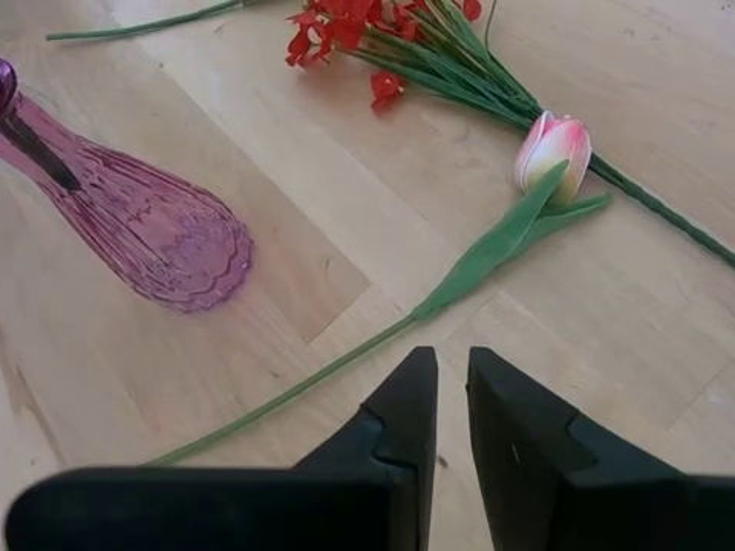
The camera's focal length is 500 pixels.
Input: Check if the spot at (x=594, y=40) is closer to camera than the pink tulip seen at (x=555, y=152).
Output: No.
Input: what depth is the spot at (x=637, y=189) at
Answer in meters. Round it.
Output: I'd estimate 0.25 m.
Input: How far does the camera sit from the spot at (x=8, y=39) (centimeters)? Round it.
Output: Its depth is about 45 cm.
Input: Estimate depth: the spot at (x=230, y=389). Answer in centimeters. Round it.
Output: 27 cm or so.
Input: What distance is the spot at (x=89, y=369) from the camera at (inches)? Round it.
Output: Roughly 12 in from the viewpoint.
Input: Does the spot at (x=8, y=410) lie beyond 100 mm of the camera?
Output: Yes.
